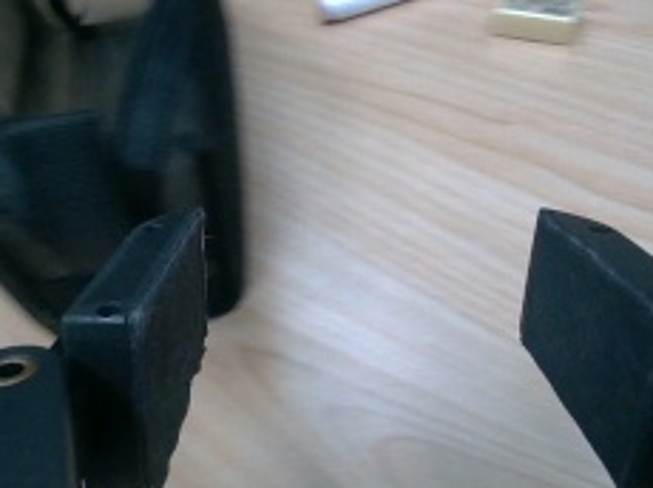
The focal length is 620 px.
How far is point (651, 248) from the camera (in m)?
0.184
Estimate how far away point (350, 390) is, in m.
0.165
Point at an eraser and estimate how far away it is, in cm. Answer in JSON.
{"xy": [538, 15], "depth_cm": 25.3}
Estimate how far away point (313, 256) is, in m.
0.196
